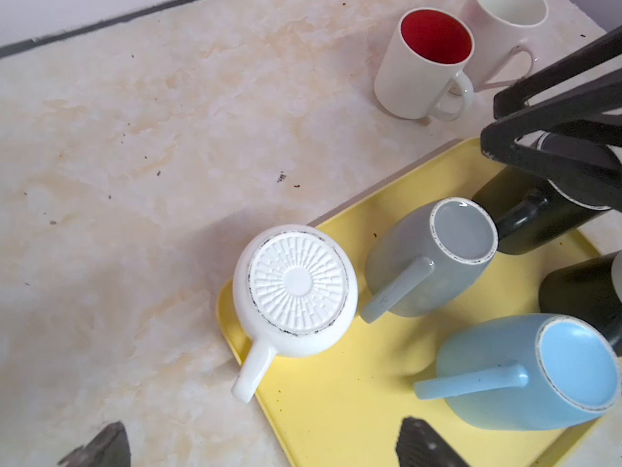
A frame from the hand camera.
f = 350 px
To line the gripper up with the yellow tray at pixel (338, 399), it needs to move 69mm right.
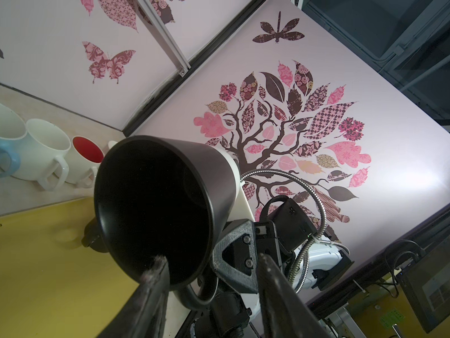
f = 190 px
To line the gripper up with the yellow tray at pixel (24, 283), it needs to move 272mm left.
